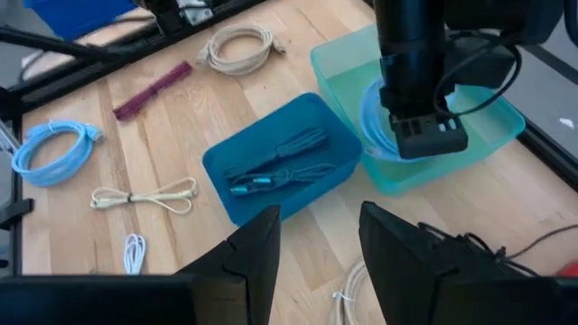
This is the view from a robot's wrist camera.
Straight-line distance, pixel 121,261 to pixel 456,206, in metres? 0.463
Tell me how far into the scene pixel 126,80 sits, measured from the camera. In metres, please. 0.592
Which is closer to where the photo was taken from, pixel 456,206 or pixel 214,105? pixel 456,206
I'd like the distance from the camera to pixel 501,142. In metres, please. 0.375
